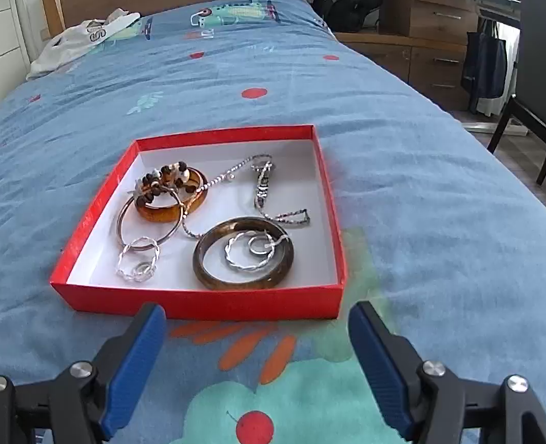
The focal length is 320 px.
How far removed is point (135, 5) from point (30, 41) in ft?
2.701

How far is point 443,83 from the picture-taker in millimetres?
1470

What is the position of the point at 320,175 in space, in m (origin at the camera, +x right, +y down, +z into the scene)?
(0.042, -0.042, 0.278)

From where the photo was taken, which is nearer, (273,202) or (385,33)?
(273,202)

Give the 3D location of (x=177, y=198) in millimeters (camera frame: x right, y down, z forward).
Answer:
(-86, -21, 275)

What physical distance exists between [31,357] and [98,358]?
18.0 cm

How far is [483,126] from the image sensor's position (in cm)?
141.3

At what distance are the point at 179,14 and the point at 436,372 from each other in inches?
60.93

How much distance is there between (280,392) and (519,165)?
162.6 cm

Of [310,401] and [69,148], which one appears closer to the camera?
[310,401]

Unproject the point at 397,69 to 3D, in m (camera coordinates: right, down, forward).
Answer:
(0.663, -0.798, 1.431)

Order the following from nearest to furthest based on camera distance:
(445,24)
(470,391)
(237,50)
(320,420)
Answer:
(470,391) → (320,420) → (237,50) → (445,24)

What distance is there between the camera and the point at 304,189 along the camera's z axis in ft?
0.975

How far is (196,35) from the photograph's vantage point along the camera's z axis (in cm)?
99.8

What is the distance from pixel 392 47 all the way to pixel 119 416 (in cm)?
172.3

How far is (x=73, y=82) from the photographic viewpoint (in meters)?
0.752

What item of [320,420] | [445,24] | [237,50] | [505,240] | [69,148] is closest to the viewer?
[320,420]

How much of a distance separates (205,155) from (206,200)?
7.0 cm

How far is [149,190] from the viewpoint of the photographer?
27.6cm

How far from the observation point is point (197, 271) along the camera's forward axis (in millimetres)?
226

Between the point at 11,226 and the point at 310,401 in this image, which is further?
the point at 11,226

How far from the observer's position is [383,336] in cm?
8.8

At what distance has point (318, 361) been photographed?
17.5 centimetres
